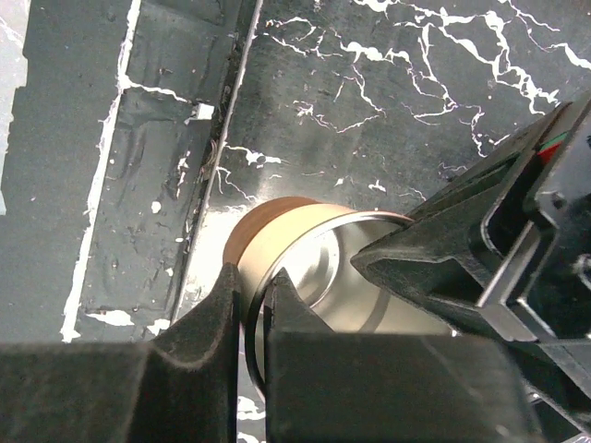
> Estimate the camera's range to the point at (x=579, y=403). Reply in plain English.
It's 10.7 cm away.
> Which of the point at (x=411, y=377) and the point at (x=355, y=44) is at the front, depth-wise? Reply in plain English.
The point at (x=411, y=377), it seems.
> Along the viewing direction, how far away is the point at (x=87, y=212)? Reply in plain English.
Somewhere near 26.3 cm.
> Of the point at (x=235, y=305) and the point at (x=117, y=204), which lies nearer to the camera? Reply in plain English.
The point at (x=235, y=305) is closest.
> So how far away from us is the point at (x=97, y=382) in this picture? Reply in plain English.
The camera is 3.0 cm from the point at (x=97, y=382).
